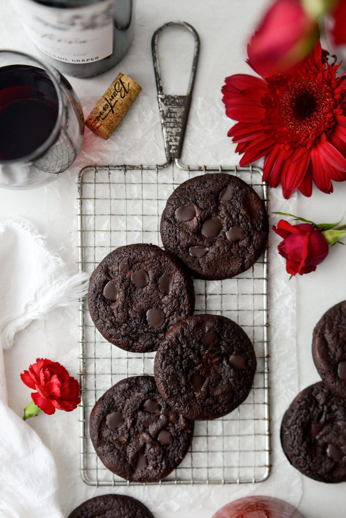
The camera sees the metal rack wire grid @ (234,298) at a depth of 52.9 cm.
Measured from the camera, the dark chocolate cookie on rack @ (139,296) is 50.9 cm away.
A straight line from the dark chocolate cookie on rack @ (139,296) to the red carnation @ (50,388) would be 9.1 cm long.
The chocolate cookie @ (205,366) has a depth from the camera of 50.7 cm.
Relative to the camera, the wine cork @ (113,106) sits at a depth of 50.8 cm.
